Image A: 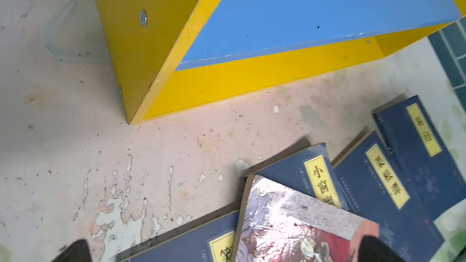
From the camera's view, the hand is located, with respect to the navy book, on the left.
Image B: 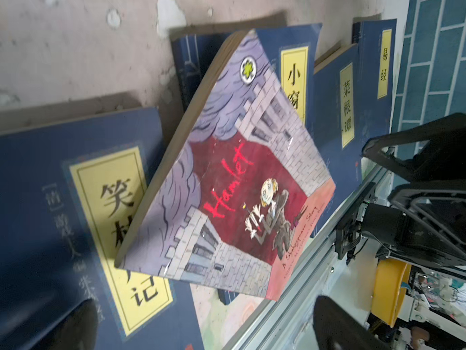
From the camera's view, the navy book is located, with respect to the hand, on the right.
